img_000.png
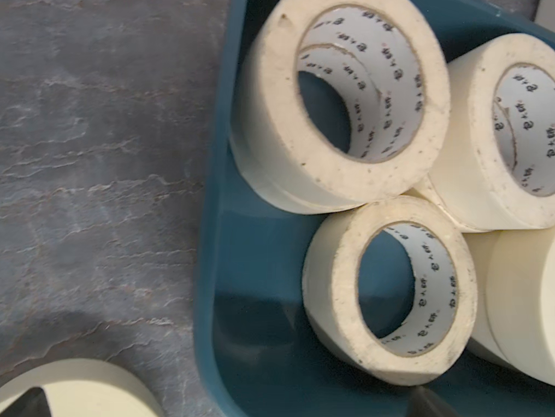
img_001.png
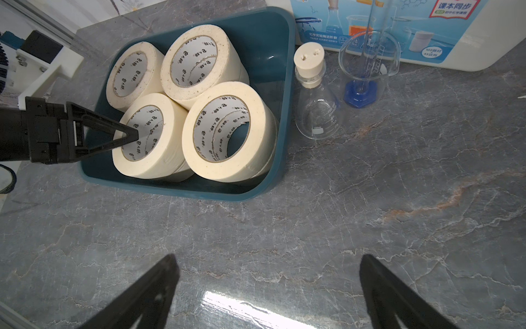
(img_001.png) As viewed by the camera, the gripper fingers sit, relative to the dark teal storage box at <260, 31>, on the right.
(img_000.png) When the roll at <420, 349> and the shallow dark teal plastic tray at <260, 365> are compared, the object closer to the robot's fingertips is the shallow dark teal plastic tray.
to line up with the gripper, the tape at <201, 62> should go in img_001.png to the right.
